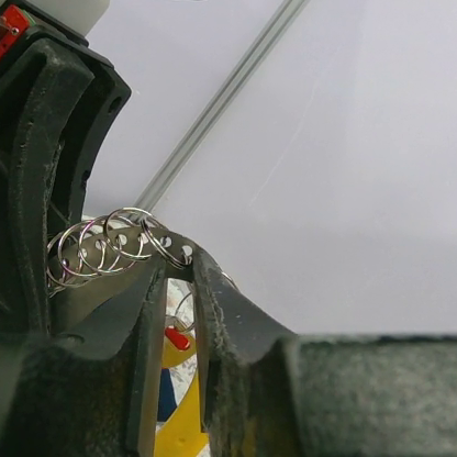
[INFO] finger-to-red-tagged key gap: 3 cm
